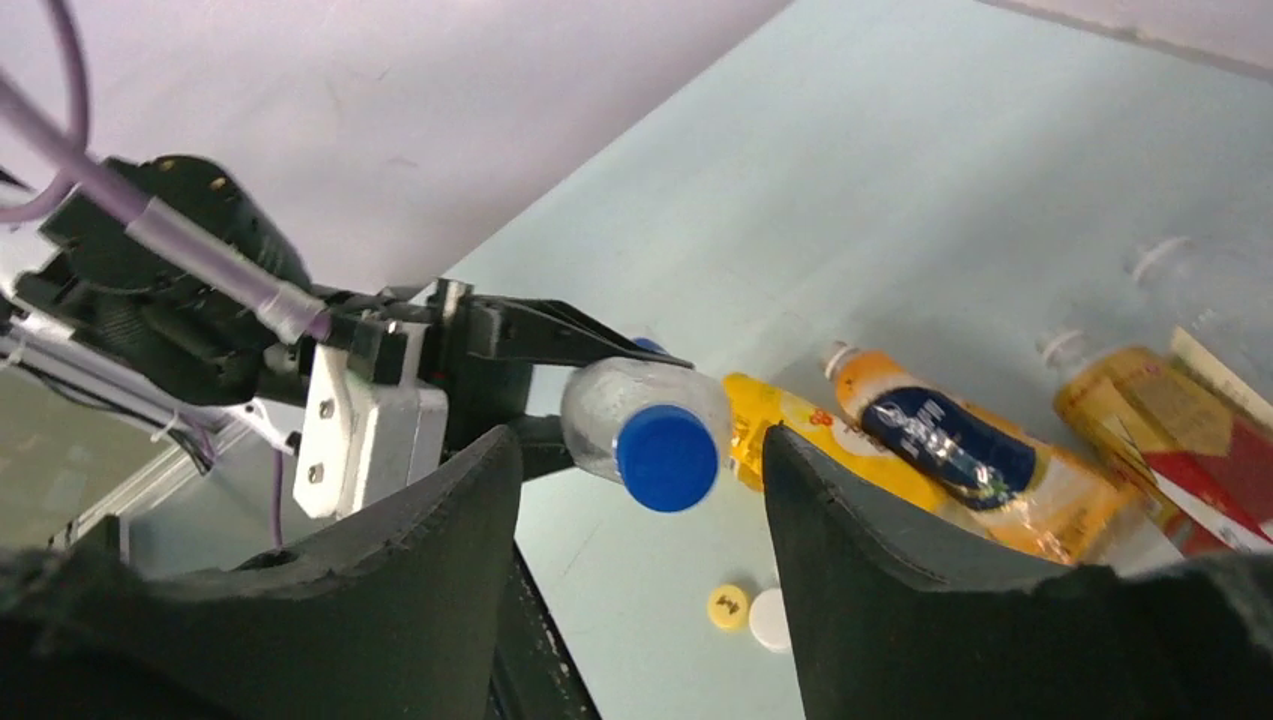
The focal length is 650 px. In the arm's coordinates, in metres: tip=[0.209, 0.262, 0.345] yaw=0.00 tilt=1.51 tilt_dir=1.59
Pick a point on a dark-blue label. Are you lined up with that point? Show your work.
Dark-blue label: pixel (961, 450)
Going straight down, the gripper lands at: (849, 677)
Error right in the picture ≈ 0.096 m
Error up in the picture ≈ 0.113 m
Picture right, in the arm's axes = (cos(yaw), sin(yaw)) = (cos(0.00), sin(0.00)) = (1.000, 0.000)
Picture up, in the arm's axes = (-sin(yaw), cos(yaw)) = (0.000, 1.000)
Move = error right × picture right + error up × picture up = 0.096 × (1.000, 0.000) + 0.113 × (0.000, 1.000) = (0.096, 0.113) m
Target = tip + move = (0.209, 0.262) + (0.096, 0.113) = (0.305, 0.375) m
Length of the move = √(0.096² + 0.113²) = 0.148 m
Lined up (within 0.02 m)? 0.148 ≥ 0.02, so no
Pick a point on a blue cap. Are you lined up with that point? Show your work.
Blue cap: pixel (665, 449)
Going straight down, the gripper lands at: (849, 677)
Error right in the picture ≈ -0.007 m
Error up in the picture ≈ 0.018 m
Picture right, in the arm's axes = (cos(yaw), sin(yaw)) = (cos(0.00), sin(0.00)) = (1.000, 0.000)
Picture up, in the arm's axes = (-sin(yaw), cos(yaw)) = (0.000, 1.000)
Move = error right × picture right + error up × picture up = -0.007 × (1.000, 0.000) + 0.018 × (0.000, 1.000) = (-0.007, 0.018) m
Target = tip + move = (0.209, 0.262) + (-0.007, 0.018) = (0.202, 0.280) m
Length of the move = √((-0.007)² + 0.018²) = 0.019 m
Lined up (within 0.02 m)? 0.019 < 0.02, so yes
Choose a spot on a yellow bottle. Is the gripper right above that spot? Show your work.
Yellow bottle: pixel (766, 405)
Going straight down, the gripper lands at: (849, 677)
Error right in the picture ≈ -0.018 m
Error up in the picture ≈ 0.170 m
Picture right, in the arm's axes = (cos(yaw), sin(yaw)) = (cos(0.00), sin(0.00)) = (1.000, 0.000)
Picture up, in the arm's axes = (-sin(yaw), cos(yaw)) = (0.000, 1.000)
Move = error right × picture right + error up × picture up = -0.018 × (1.000, 0.000) + 0.170 × (0.000, 1.000) = (-0.018, 0.170) m
Target = tip + move = (0.209, 0.262) + (-0.018, 0.170) = (0.191, 0.432) m
Length of the move = √((-0.018)² + 0.170²) = 0.171 m
Lined up (within 0.02 m)? 0.171 ≥ 0.02, so no
